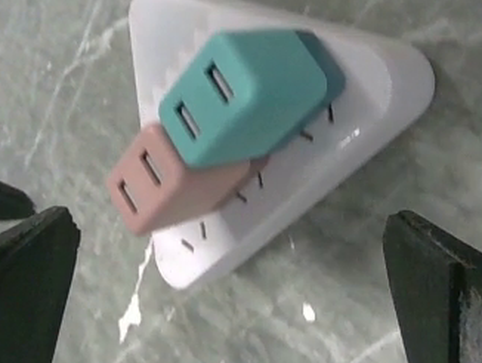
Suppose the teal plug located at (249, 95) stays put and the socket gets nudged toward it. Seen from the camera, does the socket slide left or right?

left

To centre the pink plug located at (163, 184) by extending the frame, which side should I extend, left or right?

left

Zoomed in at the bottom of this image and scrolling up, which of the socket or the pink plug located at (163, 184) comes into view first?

the pink plug

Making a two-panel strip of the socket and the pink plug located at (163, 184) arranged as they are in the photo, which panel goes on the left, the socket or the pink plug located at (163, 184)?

the pink plug

